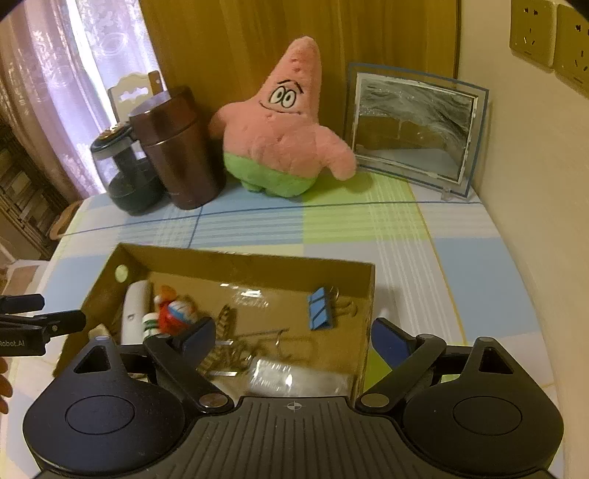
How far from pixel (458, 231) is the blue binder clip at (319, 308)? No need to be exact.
I'd say 23 centimeters.
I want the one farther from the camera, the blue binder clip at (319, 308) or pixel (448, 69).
pixel (448, 69)
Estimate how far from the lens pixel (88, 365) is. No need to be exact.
Roughly 6 centimeters from the viewpoint.
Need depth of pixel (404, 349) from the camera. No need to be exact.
Close to 9 centimeters.
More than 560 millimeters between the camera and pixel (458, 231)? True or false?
False
